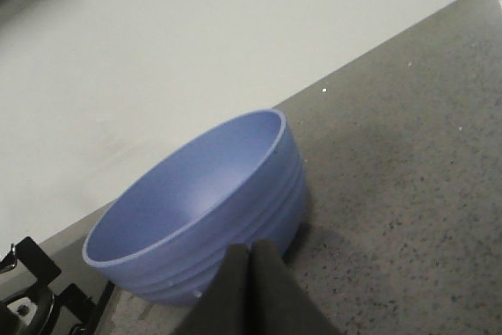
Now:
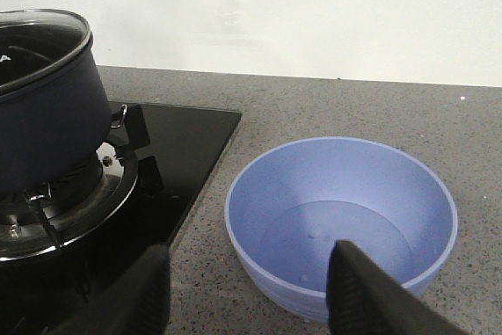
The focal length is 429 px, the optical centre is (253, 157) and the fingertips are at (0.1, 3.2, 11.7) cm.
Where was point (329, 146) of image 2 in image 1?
[183, 158]
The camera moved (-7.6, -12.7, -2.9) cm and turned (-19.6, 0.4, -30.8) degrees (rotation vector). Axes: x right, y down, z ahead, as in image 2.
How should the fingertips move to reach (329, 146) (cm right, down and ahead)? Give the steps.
Same point in image 1: (183, 158)
Lens distortion: small
Corrected for the turn = (183, 158) rotated by (19.6, -0.4, 30.8) degrees = (226, -28)
Parallax in y = -28 − 146 = -174 px
Pixels from centre = -28 − 157 = -185 px
Depth = (focal length × move down − pixels from centre × move ahead) ÷ parallax = (429 × (-12.7) − (-185) × (-2.9)) ÷ (-174) = (-5448.3 − 536.5) ÷ (-174) = -5984.8 ÷ (-174) = 34.4 cm
Right of the camera = (x − centre x) × depth ÷ focal length = (329 − 253) × 34.4 ÷ 429 = 6.1 cm
Down from the camera = (y − centre y) × depth ÷ focal length = (146 − 157) × 34.4 ÷ 429 = -0.9 cm
Offset = (right, down, depth) − fingertips = (6.1, -0.9, 34.4) − (0.1, 3.2, 11.7) = (6.0, -4.1, 22.7) cm
Between the fingers? no
